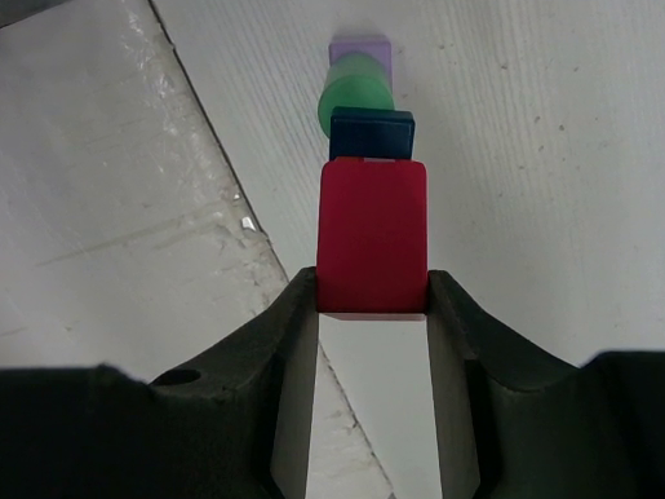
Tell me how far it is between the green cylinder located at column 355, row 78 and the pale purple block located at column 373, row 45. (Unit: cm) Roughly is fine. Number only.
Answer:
6
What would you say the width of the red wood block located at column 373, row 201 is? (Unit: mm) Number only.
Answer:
29
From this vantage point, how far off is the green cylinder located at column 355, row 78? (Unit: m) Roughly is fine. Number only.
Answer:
0.19
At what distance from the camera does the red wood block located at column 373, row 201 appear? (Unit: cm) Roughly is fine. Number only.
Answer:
14
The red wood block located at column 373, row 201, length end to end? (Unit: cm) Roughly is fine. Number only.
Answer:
4
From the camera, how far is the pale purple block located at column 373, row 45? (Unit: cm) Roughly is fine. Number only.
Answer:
24
